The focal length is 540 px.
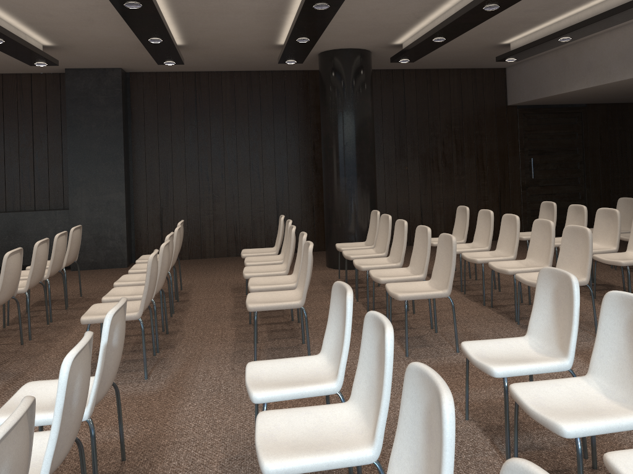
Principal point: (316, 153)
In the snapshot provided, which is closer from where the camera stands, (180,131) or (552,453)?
(552,453)

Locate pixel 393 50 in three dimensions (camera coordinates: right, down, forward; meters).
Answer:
(1.13, -1.52, 7.97)

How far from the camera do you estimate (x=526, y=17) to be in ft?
20.9

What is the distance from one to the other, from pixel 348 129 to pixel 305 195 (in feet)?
6.77

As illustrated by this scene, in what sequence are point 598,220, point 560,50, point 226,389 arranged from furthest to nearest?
point 560,50
point 598,220
point 226,389

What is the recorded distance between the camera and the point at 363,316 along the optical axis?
5368mm

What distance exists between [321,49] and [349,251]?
2.96 metres

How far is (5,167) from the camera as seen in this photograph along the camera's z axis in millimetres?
8646

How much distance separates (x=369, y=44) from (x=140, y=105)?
3.99m

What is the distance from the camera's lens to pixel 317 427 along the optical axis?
2.22 metres

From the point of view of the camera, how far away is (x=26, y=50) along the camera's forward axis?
20.0 feet

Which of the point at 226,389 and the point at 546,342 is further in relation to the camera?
the point at 226,389

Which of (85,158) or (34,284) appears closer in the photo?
(34,284)

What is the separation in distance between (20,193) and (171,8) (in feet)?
16.5

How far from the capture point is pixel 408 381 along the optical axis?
175 cm

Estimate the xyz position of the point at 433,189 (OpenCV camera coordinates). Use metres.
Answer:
(2.09, 0.65, 9.70)

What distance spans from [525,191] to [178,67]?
6523 mm

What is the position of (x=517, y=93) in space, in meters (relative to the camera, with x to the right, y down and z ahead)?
(3.56, -1.06, 9.60)

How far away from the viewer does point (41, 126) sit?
8.74 metres

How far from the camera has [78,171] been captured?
843 centimetres

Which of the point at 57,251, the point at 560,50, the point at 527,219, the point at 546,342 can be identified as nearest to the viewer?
the point at 546,342

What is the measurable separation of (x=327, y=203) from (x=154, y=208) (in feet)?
10.00

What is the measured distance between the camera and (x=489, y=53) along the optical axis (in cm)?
849
